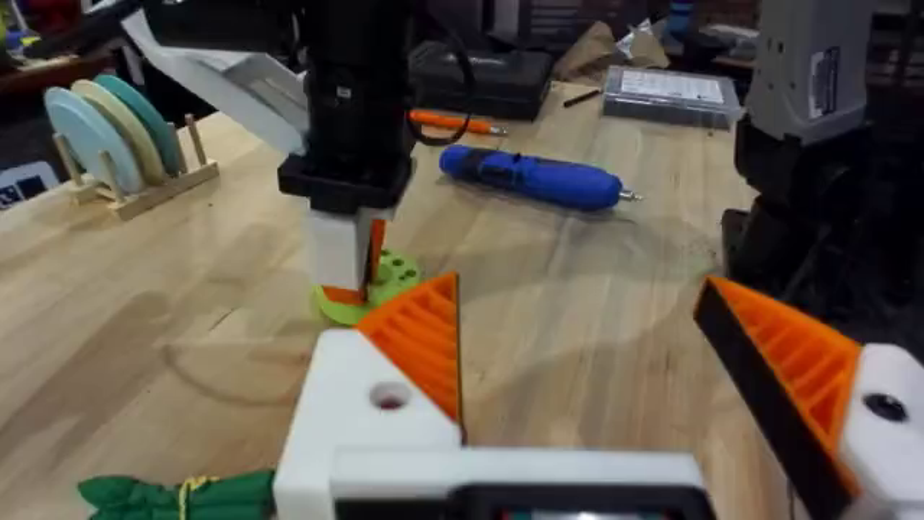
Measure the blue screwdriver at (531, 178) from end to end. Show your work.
Physical span ≈ 23.2 cm
Opposite edges: (440, 163), (641, 197)
Apparent span = sqrt((641 - 440)^2 + (197 - 163)^2) = 204 px
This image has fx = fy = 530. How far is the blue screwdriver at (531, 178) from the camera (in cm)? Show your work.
Distance = focal length * physical span / apparent span = 530 * 23.2 / 204 = 60.3 cm
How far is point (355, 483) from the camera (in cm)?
9.8
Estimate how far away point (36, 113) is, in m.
2.654
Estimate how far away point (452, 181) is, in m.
0.621
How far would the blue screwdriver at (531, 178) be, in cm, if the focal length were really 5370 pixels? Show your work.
Distance = focal length * physical span / apparent span = 5370 * 23.2 / 204 = 610.7 cm
